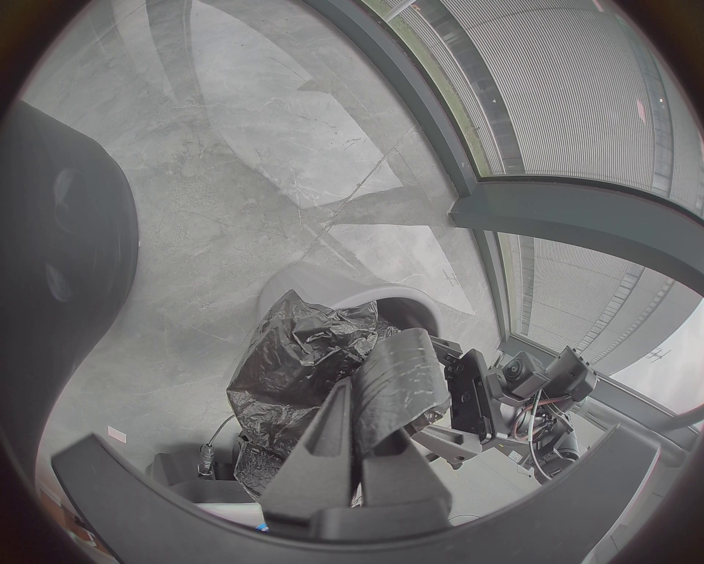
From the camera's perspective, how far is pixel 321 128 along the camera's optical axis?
0.291 meters

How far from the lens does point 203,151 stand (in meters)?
0.212

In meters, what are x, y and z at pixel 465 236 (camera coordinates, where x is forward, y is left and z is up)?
(0.607, -0.405, 0.166)

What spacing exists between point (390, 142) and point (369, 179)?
0.115m

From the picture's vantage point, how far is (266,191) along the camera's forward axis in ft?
0.929

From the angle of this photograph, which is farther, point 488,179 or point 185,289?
point 488,179

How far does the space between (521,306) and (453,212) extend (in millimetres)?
900

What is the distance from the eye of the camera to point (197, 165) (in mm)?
214

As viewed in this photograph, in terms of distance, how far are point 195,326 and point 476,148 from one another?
0.806m

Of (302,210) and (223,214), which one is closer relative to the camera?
(223,214)

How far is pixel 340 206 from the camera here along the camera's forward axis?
35.7 centimetres

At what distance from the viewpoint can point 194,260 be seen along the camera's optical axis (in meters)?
0.254

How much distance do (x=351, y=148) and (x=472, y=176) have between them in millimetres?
404

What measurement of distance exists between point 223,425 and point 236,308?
0.322m

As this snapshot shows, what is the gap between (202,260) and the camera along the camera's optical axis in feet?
0.857

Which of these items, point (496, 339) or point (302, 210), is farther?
point (496, 339)

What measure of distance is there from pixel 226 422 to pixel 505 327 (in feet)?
5.329

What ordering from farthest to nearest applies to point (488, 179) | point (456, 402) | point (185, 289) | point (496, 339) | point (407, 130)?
point (496, 339)
point (488, 179)
point (407, 130)
point (185, 289)
point (456, 402)

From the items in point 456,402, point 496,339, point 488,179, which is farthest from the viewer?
point 496,339

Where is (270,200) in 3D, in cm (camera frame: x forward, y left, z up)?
(29.1, 13.7, 13.9)

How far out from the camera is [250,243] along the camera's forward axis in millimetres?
295

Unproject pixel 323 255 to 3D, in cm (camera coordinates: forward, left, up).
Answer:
(36.9, 5.5, 5.5)

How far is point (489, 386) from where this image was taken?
0.137 meters
